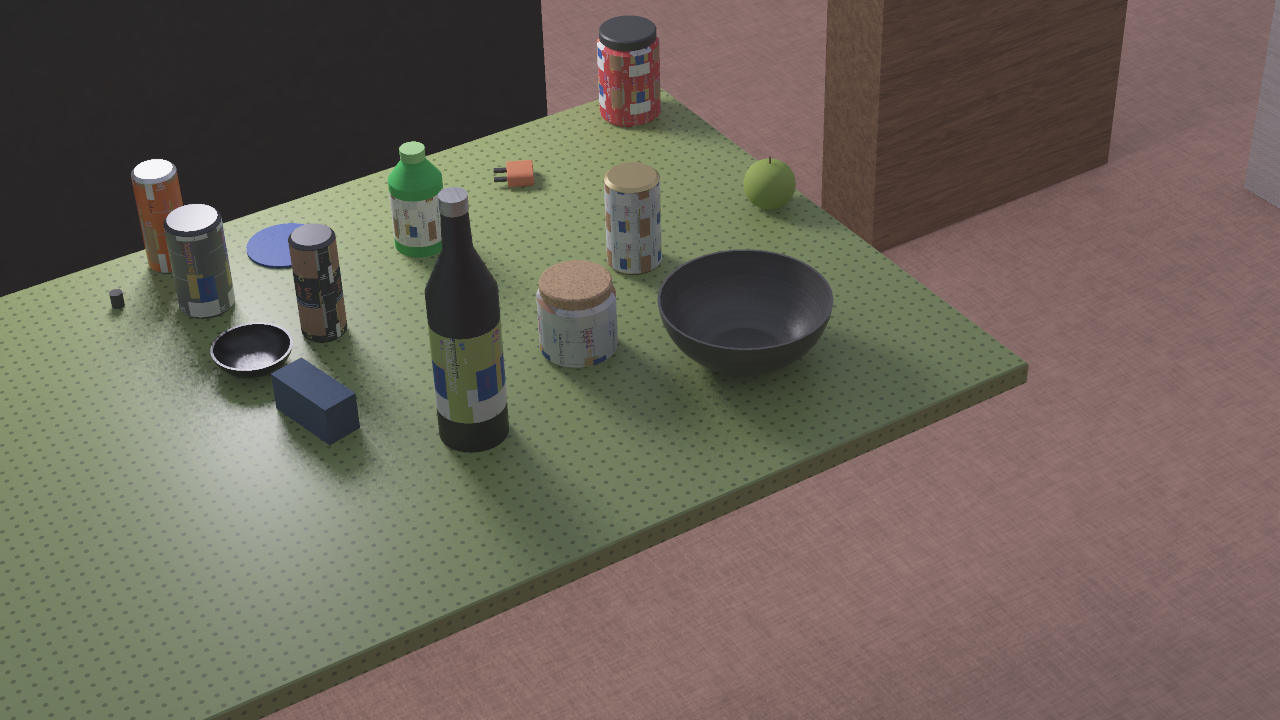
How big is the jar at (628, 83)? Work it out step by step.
Real size ≈ 14.5 cm
Edge pixels: (627, 15), (630, 126)
Size in the image = √((630 - 627)² + (126 - 15)²) = 111 px
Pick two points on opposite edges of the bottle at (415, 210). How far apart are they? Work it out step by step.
Real size ≈ 14.2 cm
Edge pixels: (415, 142), (415, 256)
Size in the image = 256 - 142 = 114 px
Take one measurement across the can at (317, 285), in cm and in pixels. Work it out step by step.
Real size ≈ 14.1 cm
Edge pixels: (309, 224), (326, 342)
Size in the image = √((326 - 309)² + (342 - 224)²) = 119 px
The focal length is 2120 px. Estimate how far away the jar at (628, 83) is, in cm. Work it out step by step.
Depth = focal length · real size / size in the image = 2120 · 14.5 / 111 = 276.9 cm
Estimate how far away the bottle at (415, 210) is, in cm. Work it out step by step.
Depth = focal length · real size / size in the image = 2120 · 14.2 / 114 = 264.1 cm
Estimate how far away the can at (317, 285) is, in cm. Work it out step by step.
Depth = focal length · real size / size in the image = 2120 · 14.1 / 119 = 251.2 cm
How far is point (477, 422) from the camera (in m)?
2.24
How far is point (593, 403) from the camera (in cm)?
232.9
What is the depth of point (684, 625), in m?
3.24
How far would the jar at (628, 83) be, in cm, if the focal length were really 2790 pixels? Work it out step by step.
Depth = focal length · real size / size in the image = 2790 · 14.5 / 111 = 364.5 cm
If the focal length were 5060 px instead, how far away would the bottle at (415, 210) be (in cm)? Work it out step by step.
Depth = focal length · real size / size in the image = 5060 · 14.2 / 114 = 630.3 cm
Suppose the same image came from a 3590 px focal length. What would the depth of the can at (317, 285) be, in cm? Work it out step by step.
Depth = focal length · real size / size in the image = 3590 · 14.1 / 119 = 425.4 cm
